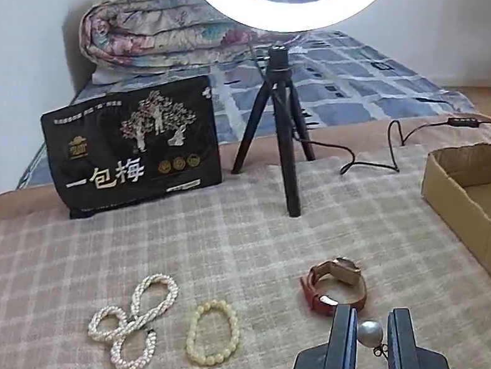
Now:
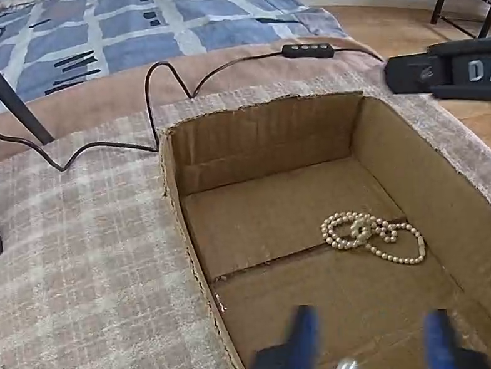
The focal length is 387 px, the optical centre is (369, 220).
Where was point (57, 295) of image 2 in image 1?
[366, 230]
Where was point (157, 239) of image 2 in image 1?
[418, 211]
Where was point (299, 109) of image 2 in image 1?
[486, 150]
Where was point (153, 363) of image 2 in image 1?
[435, 258]
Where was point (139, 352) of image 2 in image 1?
[426, 254]
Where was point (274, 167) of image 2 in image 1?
[472, 182]
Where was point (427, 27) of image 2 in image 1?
out of view
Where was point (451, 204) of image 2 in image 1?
out of view
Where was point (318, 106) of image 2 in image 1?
out of view
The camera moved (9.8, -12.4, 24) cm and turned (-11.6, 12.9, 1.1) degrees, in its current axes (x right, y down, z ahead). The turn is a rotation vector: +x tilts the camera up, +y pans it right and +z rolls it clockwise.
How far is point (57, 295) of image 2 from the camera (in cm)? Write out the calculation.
Same point in image 1: (366, 230)
Lens distortion: too large to triangulate
Depth by eye: about 18.6 cm
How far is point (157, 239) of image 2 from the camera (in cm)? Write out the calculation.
Same point in image 1: (418, 211)
Lens distortion: too large to triangulate
Depth by eye: about 23.7 cm
